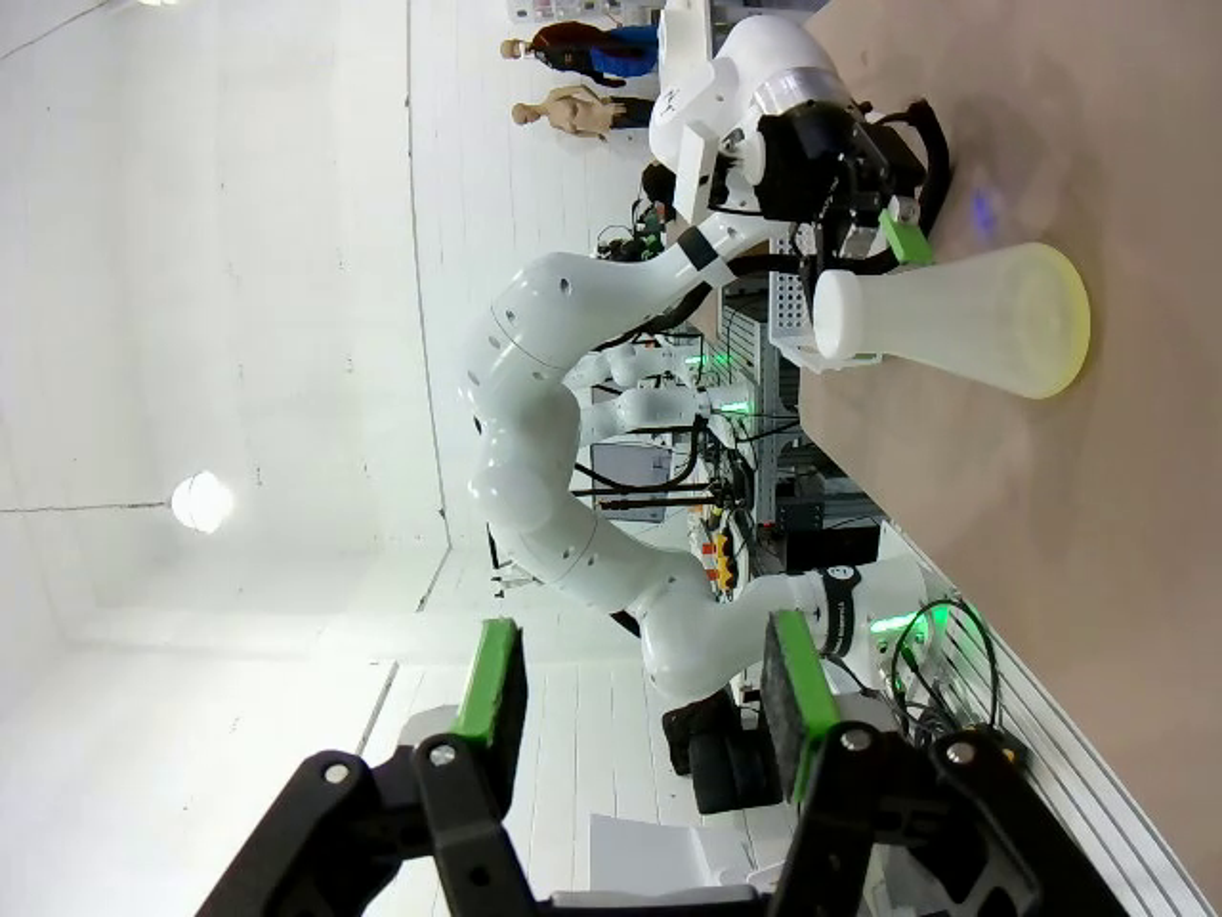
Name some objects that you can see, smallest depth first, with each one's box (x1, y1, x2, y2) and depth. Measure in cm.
white plastic basket: [768, 239, 882, 373]; 87.0 cm
mannequin: [512, 86, 653, 139]; 349.2 cm
ceiling light: [170, 470, 235, 535]; 412.4 cm

